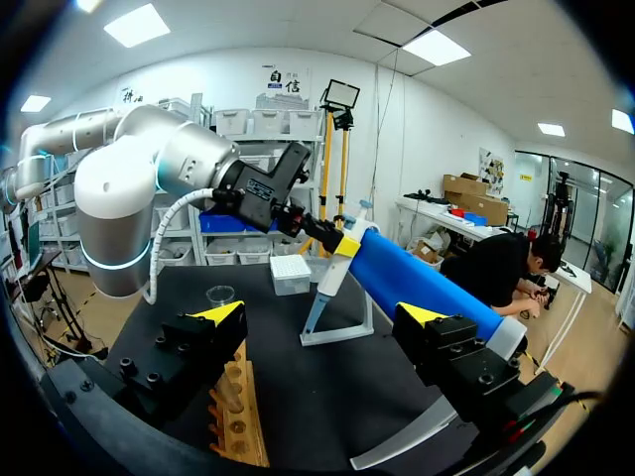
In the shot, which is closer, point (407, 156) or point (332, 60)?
point (332, 60)

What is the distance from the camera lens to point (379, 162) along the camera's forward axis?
2523mm

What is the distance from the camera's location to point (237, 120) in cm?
148.5

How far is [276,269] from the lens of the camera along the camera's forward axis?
582 mm

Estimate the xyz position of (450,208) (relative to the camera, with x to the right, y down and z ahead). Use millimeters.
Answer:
(1368, -246, 1905)

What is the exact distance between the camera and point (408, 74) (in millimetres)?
2213

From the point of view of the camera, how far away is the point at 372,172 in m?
2.520

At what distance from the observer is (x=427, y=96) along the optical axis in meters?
2.398

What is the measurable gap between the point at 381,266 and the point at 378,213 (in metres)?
2.608

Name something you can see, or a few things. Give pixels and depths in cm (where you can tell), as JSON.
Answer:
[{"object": "beaker", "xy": [220, 294]}, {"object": "tip box", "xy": [291, 275], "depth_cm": 55.8}]

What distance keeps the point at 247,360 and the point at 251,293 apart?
246mm

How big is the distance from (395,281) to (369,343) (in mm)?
275

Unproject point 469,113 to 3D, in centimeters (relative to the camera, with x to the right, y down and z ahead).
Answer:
(272.8, -218.2, 266.3)

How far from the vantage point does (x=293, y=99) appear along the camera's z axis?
6.578 feet

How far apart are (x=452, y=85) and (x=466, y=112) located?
33.90 inches

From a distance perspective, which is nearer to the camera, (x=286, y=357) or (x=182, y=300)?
(x=286, y=357)

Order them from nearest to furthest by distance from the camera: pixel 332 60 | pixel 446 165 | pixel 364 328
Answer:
1. pixel 364 328
2. pixel 332 60
3. pixel 446 165

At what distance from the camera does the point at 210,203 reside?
0.751ft
